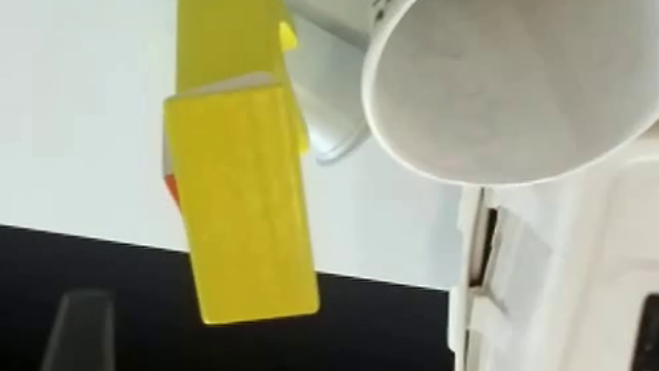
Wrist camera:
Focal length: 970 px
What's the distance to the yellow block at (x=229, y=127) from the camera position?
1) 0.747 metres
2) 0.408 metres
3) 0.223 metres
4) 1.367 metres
3
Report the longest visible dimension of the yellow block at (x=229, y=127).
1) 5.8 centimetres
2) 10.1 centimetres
1
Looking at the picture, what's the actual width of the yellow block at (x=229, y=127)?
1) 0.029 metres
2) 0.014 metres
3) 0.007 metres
1
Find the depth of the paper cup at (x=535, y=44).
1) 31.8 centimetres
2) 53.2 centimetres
1
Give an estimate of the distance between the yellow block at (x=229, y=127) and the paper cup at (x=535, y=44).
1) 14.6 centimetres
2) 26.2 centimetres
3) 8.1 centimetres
1
